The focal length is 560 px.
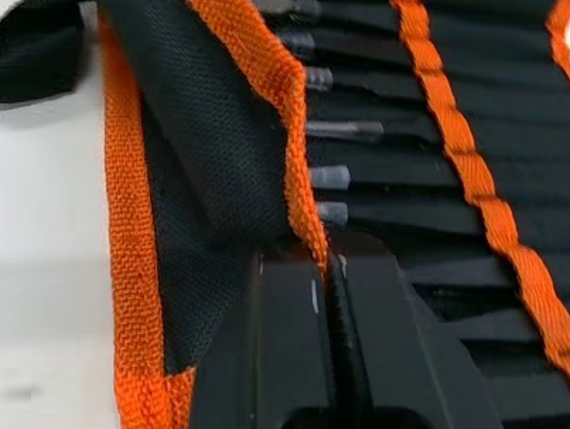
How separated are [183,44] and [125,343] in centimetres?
6.1

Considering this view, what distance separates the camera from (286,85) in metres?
0.105

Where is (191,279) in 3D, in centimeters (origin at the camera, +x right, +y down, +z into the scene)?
(-1.9, 1.3, 11.4)

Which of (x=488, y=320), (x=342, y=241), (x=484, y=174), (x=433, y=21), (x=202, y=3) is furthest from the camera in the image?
(x=433, y=21)

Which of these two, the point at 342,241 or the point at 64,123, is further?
the point at 64,123

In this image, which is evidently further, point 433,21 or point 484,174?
point 433,21

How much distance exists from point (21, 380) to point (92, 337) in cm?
1.4

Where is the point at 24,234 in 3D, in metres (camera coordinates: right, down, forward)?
(-0.054, 0.004, 0.112)

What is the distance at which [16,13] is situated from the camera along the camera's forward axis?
5.27 inches

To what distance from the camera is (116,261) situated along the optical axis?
0.376ft

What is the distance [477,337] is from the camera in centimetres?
12.8

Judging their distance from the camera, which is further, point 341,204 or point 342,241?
point 341,204

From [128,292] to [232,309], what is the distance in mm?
48

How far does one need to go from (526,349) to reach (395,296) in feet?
0.257

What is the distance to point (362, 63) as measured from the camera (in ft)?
0.559

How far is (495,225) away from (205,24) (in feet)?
0.302

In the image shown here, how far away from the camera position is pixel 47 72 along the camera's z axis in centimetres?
13.3

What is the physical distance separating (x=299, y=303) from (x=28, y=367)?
6.0 centimetres

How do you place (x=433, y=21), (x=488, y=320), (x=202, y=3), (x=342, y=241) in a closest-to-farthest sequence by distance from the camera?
(x=342, y=241) → (x=202, y=3) → (x=488, y=320) → (x=433, y=21)

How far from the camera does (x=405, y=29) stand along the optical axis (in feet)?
0.592

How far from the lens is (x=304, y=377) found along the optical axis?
0.061m

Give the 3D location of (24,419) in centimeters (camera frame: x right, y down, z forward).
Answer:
(-4.6, 3.6, 9.5)

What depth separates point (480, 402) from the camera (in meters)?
0.063
